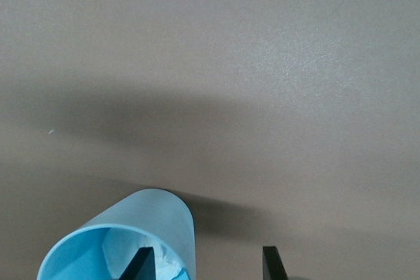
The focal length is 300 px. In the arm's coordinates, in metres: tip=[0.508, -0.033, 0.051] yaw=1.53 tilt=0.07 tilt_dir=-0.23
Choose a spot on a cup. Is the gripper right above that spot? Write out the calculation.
Cup: pixel (171, 223)
Spot straight below the gripper: (214, 216)
Error right in the image ≈ -0.021 m
Error up in the image ≈ 0.017 m (measured parallel to the ground, though from here the point appears below the landing spot)
Image right, in the arm's axes = (cos(yaw), sin(yaw)) = (cos(1.53), sin(1.53)) = (0.041, 0.999)
Image up, in the arm's axes = (-sin(yaw), cos(yaw)) = (-0.999, 0.041)
Move = error right × image right + error up × image up = -0.021 × (0.041, 0.999) + 0.017 × (-0.999, 0.041) = (-0.018, -0.020) m
Goal = tip + move = (0.508, -0.033) + (-0.018, -0.020) = (0.490, -0.053) m
Length of the move = √((-0.018)² + (-0.020)²) = 0.027 m
Lined up (within 0.02 m)? 0.027 ≥ 0.02, so no
